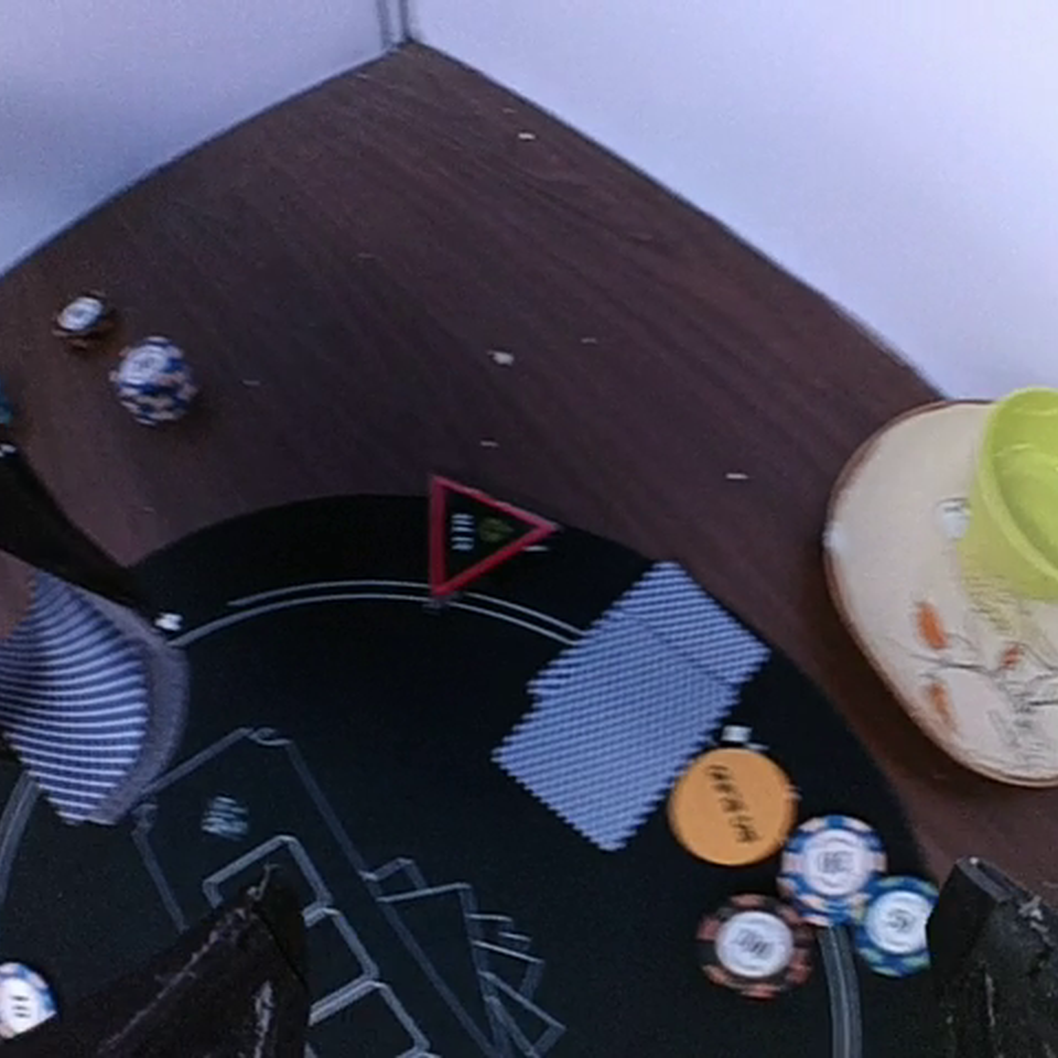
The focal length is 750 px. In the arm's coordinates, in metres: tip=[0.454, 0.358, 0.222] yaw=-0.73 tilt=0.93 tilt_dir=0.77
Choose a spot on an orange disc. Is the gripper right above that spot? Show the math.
Orange disc: at (732, 803)
Where the gripper would land: (584, 916)
Gap right in the image ≈ 0.060 m
Gap up in the image ≈ 0.044 m
Image right, in the arm's axes = (cos(yaw), sin(yaw)) = (cos(-0.73), sin(-0.73)) = (0.745, -0.667)
Image up, in the arm's axes = (-sin(yaw), cos(yaw)) = (0.667, 0.745)
Move = gap right * image right + gap up * image up = 0.060 * (0.745, -0.667) + 0.044 * (0.667, 0.745) = (0.074, -0.007) m
New position = tip + move = (0.454, 0.358) + (0.074, -0.007) = (0.528, 0.351) m
Length of the move = sqrt(0.074^2 + (-0.007)^2) = 0.074 m
Lined up (within 0.02 m)? 0.074 >= 0.02, so no
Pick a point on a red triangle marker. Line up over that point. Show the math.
Red triangle marker: at (479, 530)
Where the gripper would land: (584, 916)
Gap right in the image ≈ -0.047 m
Gap up in the image ≈ 0.165 m
Image right, in the arm's axes = (cos(yaw), sin(yaw)) = (cos(-0.73), sin(-0.73)) = (0.745, -0.667)
Image up, in the arm's axes = (-sin(yaw), cos(yaw)) = (0.667, 0.745)
Move = gap right * image right + gap up * image up = -0.047 * (0.745, -0.667) + 0.165 * (0.667, 0.745) = (0.075, 0.154) m
New position = tip + move = (0.454, 0.358) + (0.075, 0.154) = (0.529, 0.512) m
Length of the move = sqrt(0.075^2 + 0.154^2) = 0.171 m
Lined up to begin with (within 0.02 m)? 0.171 >= 0.02, so no
